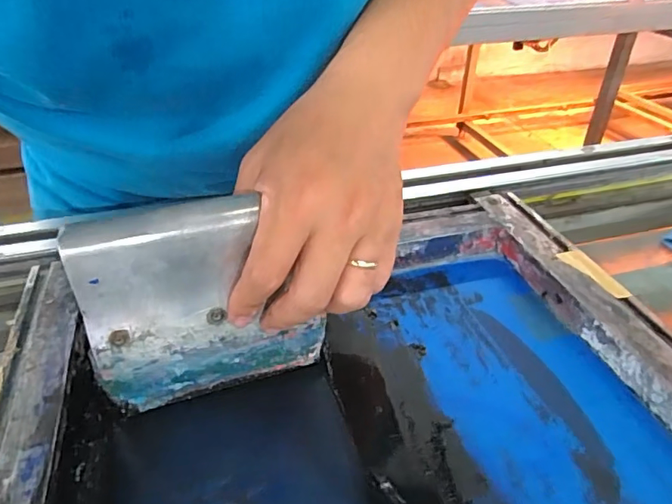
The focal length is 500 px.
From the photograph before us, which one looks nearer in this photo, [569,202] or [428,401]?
[428,401]

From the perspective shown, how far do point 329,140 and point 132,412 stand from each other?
192mm

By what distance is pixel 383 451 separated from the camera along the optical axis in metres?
0.275

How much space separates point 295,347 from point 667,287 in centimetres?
30.5

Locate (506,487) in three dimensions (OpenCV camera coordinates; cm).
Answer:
(8.8, 12.2, 26.0)

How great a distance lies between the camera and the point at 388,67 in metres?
0.281

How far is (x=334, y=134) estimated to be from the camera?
0.840 ft

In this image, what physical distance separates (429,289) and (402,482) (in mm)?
165

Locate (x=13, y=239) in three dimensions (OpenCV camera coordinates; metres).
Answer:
(-0.254, -0.010, 0.391)

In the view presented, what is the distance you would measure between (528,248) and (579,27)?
1.271 m

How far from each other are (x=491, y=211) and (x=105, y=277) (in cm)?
31.6

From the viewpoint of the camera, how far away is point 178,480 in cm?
26.7

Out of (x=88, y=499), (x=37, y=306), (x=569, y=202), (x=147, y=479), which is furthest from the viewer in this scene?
(x=569, y=202)

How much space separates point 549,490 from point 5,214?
96.80 inches

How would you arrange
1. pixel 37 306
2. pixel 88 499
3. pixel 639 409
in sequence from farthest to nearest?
pixel 37 306 > pixel 639 409 > pixel 88 499

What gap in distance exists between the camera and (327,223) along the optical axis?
0.805ft

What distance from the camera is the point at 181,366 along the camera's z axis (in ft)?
0.951

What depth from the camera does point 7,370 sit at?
28.8 cm

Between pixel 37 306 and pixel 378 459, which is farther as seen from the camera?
pixel 37 306

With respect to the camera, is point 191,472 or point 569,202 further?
point 569,202

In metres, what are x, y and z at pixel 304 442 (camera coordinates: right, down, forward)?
(-0.018, 0.109, 0.286)

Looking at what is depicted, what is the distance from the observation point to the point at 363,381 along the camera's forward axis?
0.314 meters

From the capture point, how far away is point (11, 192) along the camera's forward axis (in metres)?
2.192
